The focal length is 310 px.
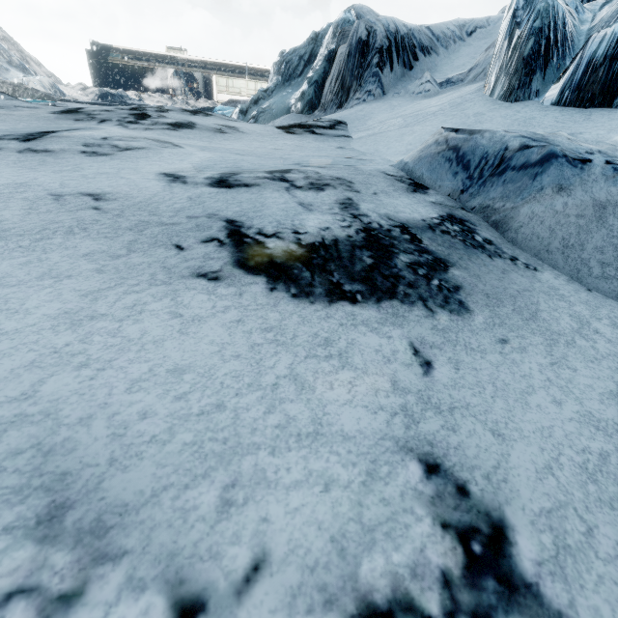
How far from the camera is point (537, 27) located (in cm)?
489

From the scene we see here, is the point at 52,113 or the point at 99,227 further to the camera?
the point at 52,113

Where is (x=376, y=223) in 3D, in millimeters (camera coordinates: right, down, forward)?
(423, -539, 1947)

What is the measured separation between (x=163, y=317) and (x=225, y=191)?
1337mm

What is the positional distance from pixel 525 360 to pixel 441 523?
2.77ft

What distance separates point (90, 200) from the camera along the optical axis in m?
1.85

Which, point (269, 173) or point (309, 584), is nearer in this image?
point (309, 584)

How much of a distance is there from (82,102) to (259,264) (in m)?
27.4

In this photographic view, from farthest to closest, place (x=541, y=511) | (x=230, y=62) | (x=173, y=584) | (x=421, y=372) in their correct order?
(x=230, y=62), (x=421, y=372), (x=541, y=511), (x=173, y=584)

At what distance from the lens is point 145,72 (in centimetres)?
3719

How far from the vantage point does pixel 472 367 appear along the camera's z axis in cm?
112

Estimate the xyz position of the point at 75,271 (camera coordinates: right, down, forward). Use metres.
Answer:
(-0.90, -0.14, 1.20)

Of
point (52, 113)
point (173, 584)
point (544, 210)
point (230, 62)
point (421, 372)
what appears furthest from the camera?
point (230, 62)

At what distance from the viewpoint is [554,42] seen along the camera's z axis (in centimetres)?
492

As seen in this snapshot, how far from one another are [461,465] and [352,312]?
0.62m

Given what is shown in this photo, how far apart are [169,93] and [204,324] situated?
49442 mm

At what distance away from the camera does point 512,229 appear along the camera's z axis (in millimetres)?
2406

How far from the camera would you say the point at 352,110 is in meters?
8.45

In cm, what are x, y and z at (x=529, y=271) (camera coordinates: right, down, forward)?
(142, -24, 199)

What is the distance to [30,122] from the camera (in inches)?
188

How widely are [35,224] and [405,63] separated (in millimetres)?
11556

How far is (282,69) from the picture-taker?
13453 mm
